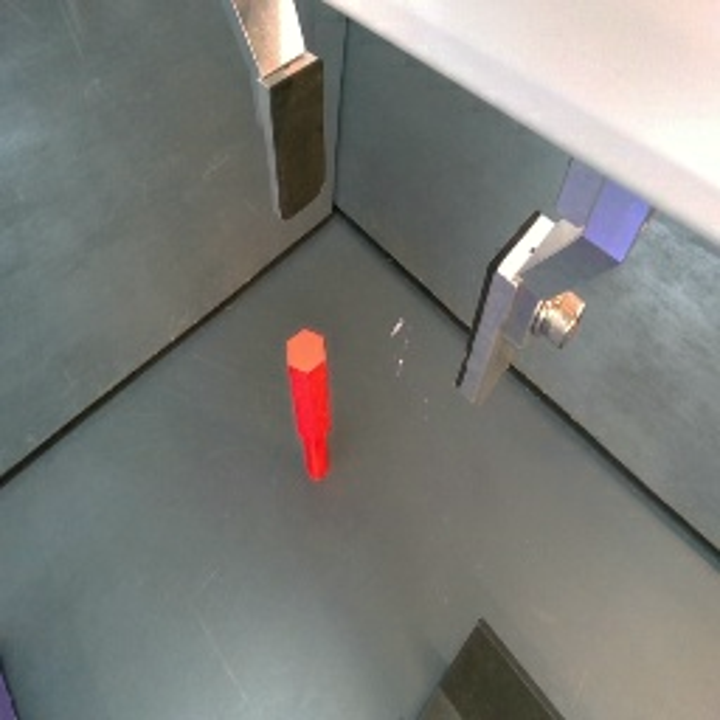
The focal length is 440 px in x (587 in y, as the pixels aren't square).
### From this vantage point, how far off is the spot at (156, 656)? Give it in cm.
approximately 25.8 cm

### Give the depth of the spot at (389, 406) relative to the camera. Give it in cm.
approximately 34.0 cm

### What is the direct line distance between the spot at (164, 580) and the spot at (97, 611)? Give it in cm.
approximately 4.1 cm

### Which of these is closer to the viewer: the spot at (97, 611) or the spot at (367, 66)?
the spot at (97, 611)

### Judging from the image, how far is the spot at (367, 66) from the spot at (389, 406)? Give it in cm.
approximately 23.9 cm

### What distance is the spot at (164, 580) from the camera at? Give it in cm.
approximately 27.8 cm

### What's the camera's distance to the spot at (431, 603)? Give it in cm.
approximately 27.3 cm

